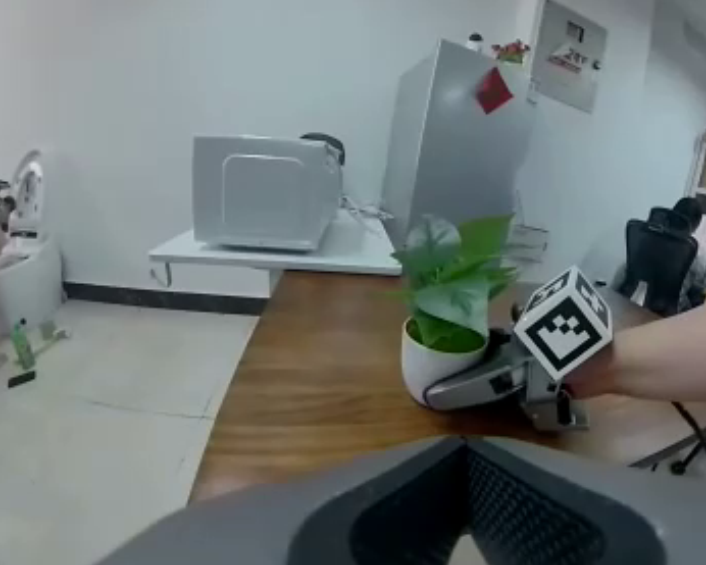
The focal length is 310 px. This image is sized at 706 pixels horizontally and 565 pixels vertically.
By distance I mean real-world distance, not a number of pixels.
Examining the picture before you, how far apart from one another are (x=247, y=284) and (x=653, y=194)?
2968 millimetres

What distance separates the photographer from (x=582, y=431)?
276 mm

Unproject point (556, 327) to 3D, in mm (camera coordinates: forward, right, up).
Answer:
(228, 176, -41)

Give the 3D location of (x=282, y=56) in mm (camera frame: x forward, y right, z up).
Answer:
(1496, -443, 1175)

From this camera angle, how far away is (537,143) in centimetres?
143.8

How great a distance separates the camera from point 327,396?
355 mm

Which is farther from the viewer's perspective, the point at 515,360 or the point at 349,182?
the point at 349,182

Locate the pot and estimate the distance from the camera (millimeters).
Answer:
(433, 360), 303 millimeters

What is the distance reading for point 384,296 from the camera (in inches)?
24.61

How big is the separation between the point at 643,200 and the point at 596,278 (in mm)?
732

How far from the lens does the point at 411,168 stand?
3.879ft

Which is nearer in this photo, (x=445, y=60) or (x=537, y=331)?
(x=537, y=331)

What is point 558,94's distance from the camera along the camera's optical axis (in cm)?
132.6

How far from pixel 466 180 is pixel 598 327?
3.576 ft

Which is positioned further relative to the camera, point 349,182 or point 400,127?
point 349,182

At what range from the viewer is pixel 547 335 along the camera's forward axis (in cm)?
23.3

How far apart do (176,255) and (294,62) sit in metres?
1.355

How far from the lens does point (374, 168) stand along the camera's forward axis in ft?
5.373
